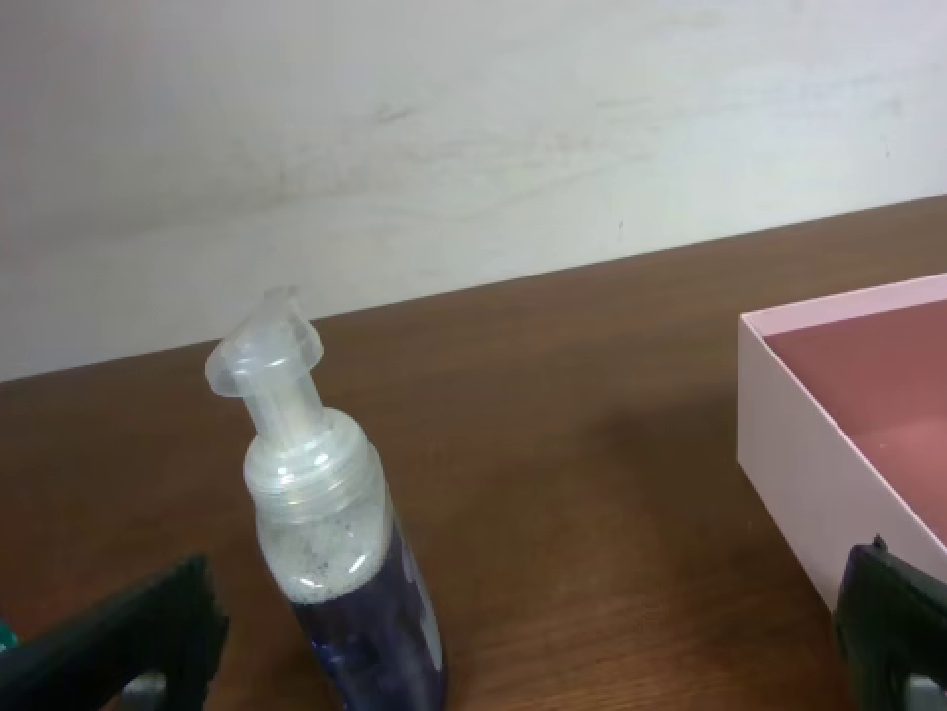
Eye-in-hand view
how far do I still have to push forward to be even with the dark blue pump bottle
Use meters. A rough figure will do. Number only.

0.08

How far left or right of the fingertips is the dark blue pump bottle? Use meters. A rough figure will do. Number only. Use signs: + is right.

-0.06

